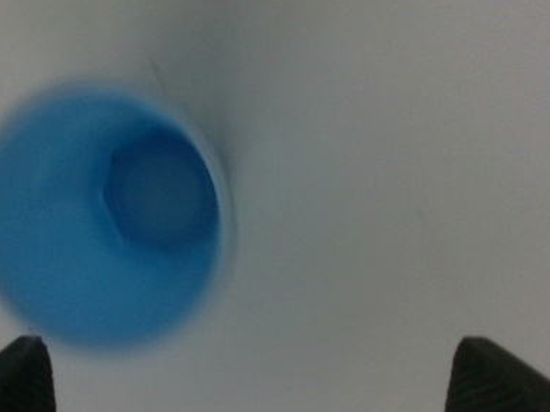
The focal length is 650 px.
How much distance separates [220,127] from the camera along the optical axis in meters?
0.241

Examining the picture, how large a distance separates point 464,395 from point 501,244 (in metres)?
0.135

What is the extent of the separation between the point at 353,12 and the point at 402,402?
0.143m

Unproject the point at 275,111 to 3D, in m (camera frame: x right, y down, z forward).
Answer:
(0.000, -0.035, 0.239)

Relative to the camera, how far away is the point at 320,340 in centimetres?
24.6

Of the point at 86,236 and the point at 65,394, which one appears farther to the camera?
the point at 65,394

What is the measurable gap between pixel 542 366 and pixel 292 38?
14.7cm

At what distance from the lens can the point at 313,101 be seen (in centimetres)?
23.8

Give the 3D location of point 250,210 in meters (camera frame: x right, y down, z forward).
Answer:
(-0.009, 0.002, 0.243)

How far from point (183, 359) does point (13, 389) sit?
15.8 centimetres

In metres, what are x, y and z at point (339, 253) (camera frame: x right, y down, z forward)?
(0.024, 0.018, 0.243)

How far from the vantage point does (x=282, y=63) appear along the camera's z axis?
23.8cm

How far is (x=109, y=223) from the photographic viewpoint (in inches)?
9.58

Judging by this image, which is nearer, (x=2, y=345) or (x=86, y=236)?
(x=86, y=236)

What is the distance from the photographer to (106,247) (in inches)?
9.31

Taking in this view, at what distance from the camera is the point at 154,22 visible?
23.9 centimetres

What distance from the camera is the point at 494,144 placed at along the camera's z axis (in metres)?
0.236

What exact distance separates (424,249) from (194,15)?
0.119m

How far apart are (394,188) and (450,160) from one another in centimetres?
2.1

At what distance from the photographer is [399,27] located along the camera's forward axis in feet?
0.770
